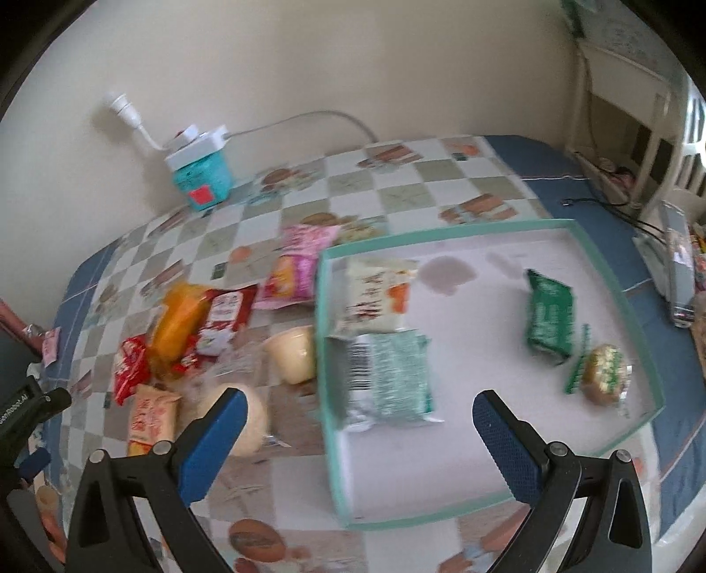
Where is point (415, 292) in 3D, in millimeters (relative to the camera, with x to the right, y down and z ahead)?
(53, -16, 245)

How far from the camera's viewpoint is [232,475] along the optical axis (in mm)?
181

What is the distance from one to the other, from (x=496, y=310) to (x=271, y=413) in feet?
0.708

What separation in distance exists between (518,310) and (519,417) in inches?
3.88

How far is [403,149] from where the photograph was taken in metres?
0.393

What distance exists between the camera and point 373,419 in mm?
175

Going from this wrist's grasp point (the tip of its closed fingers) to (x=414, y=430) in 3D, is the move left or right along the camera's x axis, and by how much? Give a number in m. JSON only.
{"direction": "right", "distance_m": 0.040}

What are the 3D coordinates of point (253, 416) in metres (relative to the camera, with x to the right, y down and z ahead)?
(-0.072, 0.073, 0.168)

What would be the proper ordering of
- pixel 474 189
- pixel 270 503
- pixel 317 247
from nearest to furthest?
1. pixel 270 503
2. pixel 317 247
3. pixel 474 189

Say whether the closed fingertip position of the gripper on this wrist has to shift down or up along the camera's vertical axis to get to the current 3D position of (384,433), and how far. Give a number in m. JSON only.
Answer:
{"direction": "down", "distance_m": 0.055}

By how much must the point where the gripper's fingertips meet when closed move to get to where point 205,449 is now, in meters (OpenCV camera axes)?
(-0.049, 0.008, -0.061)

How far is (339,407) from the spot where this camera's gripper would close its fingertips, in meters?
0.069

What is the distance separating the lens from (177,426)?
20.9 cm

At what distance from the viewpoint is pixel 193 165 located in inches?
13.50

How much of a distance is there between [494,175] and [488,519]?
0.421 m

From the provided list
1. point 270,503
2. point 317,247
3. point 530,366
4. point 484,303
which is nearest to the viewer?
point 270,503

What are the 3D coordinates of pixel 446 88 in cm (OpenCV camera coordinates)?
(15.8, -39.7, 34.4)

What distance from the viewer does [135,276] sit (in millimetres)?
354

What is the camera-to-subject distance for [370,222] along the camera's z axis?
308mm

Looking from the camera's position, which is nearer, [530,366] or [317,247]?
[530,366]

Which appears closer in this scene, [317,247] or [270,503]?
[270,503]

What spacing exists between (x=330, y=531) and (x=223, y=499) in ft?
0.316

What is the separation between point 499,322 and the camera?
21.6cm

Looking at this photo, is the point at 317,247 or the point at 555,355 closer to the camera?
the point at 555,355

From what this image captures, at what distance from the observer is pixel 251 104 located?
0.331 m

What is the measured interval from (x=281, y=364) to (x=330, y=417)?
5.8 centimetres

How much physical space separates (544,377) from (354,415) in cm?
15.8
